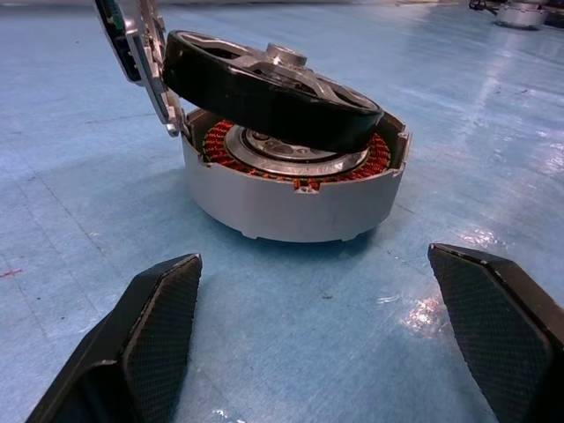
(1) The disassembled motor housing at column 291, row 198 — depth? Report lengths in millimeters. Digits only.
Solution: 105
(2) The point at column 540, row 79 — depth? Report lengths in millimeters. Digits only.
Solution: 363
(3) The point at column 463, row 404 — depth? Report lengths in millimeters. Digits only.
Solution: 90
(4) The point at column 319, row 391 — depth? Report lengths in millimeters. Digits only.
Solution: 90
